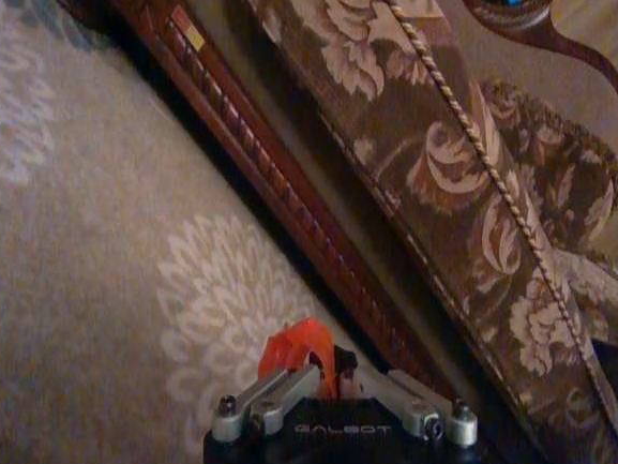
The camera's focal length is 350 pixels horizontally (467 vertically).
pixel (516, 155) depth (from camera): 121.4 cm
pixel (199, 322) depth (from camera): 52.0 cm
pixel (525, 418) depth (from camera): 78.3 cm
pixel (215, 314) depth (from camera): 55.2 cm
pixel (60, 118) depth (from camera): 48.2 cm
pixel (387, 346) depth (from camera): 80.9 cm
